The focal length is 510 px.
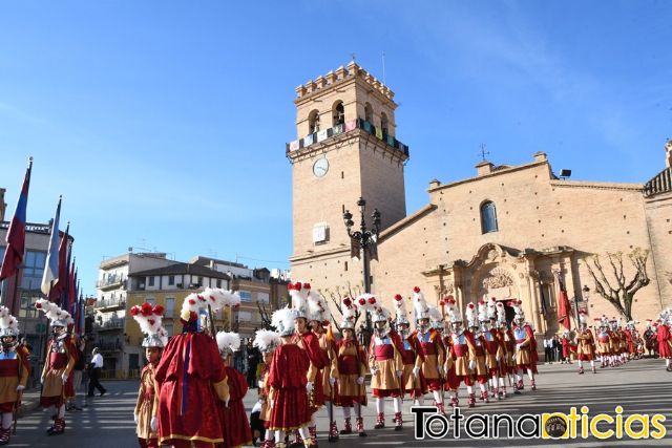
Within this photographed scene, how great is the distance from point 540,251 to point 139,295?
41.7m

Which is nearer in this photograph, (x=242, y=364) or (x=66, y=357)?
(x=66, y=357)

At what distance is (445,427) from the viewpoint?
811cm

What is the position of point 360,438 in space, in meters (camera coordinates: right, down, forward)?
(0.42, 3.65, 8.77)

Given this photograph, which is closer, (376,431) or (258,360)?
(376,431)

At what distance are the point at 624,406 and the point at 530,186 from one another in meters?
27.9

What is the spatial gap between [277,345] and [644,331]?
29813 mm

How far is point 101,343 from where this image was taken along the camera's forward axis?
180 feet

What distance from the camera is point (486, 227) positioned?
38094 mm

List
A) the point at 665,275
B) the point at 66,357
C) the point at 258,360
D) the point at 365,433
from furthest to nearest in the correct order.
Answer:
1. the point at 665,275
2. the point at 258,360
3. the point at 66,357
4. the point at 365,433

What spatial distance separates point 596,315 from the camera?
32094mm

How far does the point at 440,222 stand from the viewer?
3981cm

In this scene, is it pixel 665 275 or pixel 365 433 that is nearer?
pixel 365 433

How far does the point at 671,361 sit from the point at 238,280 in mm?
48193

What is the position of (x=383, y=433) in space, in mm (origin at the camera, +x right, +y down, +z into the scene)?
(845, 3713, 9102)

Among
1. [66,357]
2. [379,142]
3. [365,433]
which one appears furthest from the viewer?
[379,142]

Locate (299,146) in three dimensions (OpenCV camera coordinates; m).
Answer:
(-3.32, -7.12, 47.19)

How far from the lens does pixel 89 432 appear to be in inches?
426

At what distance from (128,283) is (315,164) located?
88.3 ft

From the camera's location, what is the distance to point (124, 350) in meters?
53.1

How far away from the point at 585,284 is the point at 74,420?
30.0 m

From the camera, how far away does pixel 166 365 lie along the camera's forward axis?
227 inches

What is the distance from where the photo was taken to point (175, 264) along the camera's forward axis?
5956 cm
